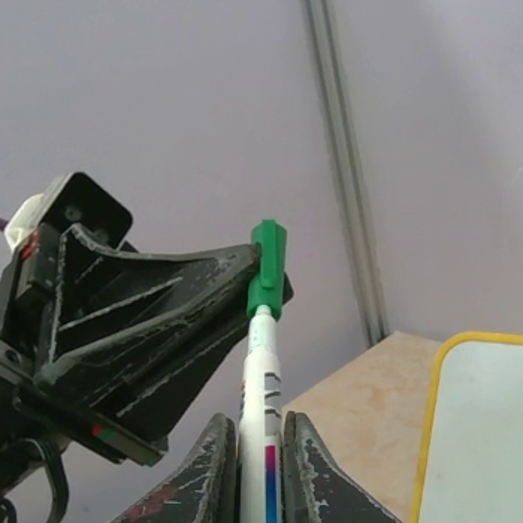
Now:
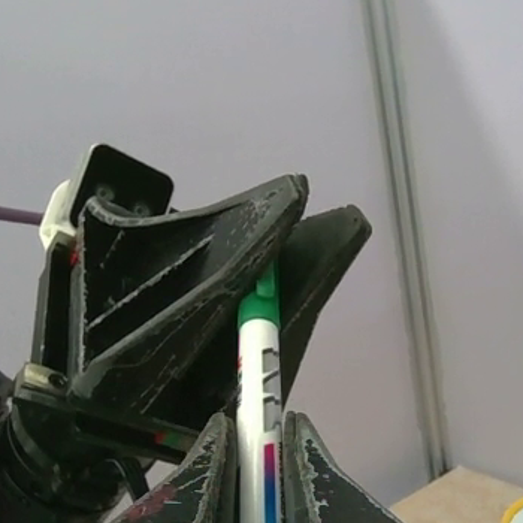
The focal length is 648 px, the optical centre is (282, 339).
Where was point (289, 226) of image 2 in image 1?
moved
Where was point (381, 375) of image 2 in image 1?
[313, 244]
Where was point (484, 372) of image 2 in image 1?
[417, 233]
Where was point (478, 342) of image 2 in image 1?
[410, 202]
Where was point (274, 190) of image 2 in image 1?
moved
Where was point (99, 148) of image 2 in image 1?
moved
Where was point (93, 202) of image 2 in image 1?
moved
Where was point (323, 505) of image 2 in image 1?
on the gripper
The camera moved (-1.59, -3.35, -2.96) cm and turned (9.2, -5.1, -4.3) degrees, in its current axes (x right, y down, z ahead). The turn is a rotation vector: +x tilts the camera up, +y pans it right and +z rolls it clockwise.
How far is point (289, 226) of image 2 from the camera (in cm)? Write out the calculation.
In image 1: it moved, so can't triangulate
Depth ~ 16.0 cm
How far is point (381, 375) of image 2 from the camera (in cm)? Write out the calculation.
In image 1: (313, 244)
Lens distortion: small
Corrected for the turn = (313, 244) rotated by (-9.2, 5.1, 4.3) degrees = (374, 353)
Parallax in y = 353 - 375 = -22 px
Pixels from centre = 353 - 339 = 14 px
Depth = (focal length * move down - pixels from centre * move ahead) / parallax = (648 * (-3.35) - 14 * (-2.96)) / (-22) = (-2170.8 - (-41.44)) / (-22) = -2129.36 / (-22) = 96.8 cm
